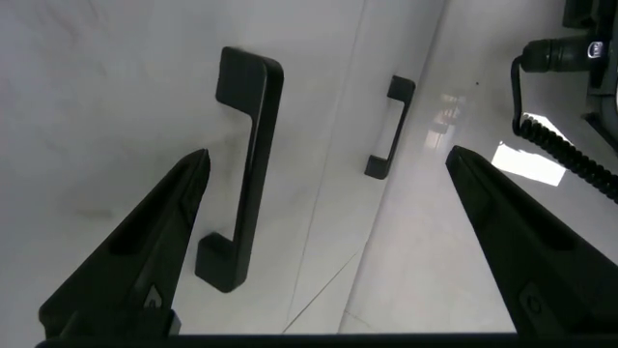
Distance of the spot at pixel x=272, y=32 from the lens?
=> 5.4 in
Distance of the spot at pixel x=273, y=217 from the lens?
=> 8.0 in
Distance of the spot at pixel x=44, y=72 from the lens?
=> 2.9 in
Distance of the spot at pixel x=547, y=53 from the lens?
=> 9.8 in
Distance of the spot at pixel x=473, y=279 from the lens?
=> 19.7 in
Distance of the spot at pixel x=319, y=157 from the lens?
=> 9.0 in
